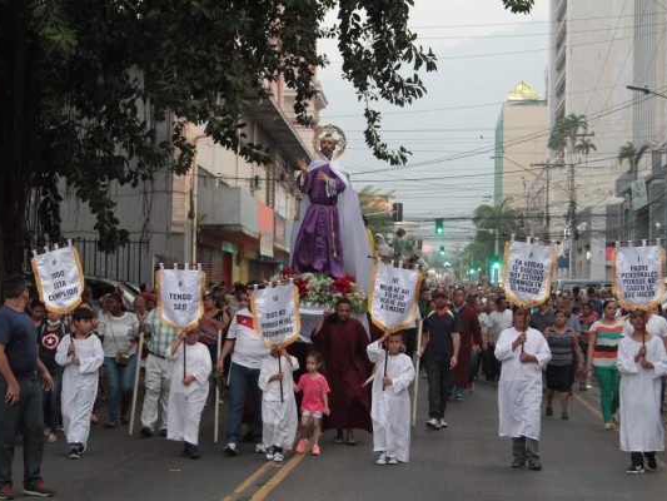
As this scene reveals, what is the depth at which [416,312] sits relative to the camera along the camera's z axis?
14.2 meters

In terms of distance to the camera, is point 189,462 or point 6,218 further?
point 6,218

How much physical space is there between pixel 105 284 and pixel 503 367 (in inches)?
477

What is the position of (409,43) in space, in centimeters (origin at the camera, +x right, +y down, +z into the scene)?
(112, -303, 1769)

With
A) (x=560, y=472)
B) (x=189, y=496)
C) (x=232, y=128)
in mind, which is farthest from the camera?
(x=232, y=128)

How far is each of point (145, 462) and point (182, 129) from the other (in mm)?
8166

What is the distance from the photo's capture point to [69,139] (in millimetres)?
17658

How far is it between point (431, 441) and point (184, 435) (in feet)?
10.9

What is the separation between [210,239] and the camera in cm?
3658

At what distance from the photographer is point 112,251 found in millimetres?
19646

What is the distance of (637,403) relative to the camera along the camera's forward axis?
12.5m

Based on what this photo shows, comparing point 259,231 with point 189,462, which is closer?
point 189,462

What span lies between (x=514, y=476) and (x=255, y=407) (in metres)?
3.61

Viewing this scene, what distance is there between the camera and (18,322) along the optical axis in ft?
33.1

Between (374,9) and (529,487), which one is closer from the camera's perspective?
(529,487)

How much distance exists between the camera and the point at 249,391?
14.3m

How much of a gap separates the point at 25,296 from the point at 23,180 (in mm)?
7195

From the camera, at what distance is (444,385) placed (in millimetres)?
16441

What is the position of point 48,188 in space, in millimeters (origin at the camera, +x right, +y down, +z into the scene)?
(-4627, -1005, 19524)

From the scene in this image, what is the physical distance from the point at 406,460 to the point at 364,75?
25.9ft

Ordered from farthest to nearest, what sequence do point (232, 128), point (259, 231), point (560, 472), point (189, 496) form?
point (259, 231) → point (232, 128) → point (560, 472) → point (189, 496)

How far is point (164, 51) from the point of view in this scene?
15405 mm

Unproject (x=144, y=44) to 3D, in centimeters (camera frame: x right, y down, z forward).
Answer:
(-250, -273, 1596)
